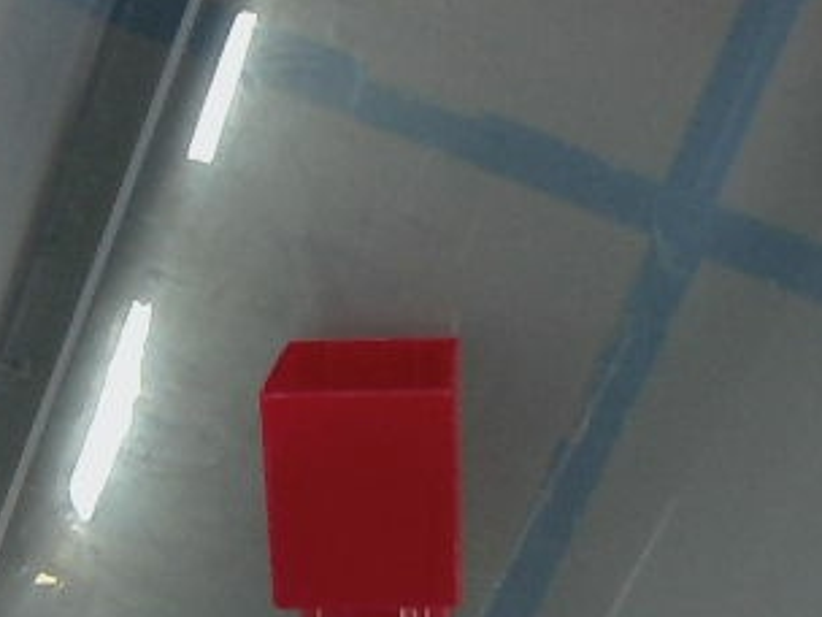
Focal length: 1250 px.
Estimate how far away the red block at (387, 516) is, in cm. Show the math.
True span ~ 3.0 cm
Opposite edges: (268, 519), (457, 515)
Span in pixels = sqrt((457 - 268)**2 + (519 - 515)**2) = 189 px
Depth = focal length * true span / span in pixels = 1250 * 3.0 / 189 = 19.8 cm
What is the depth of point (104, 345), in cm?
23.0
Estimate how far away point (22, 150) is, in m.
0.215
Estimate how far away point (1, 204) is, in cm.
21.7
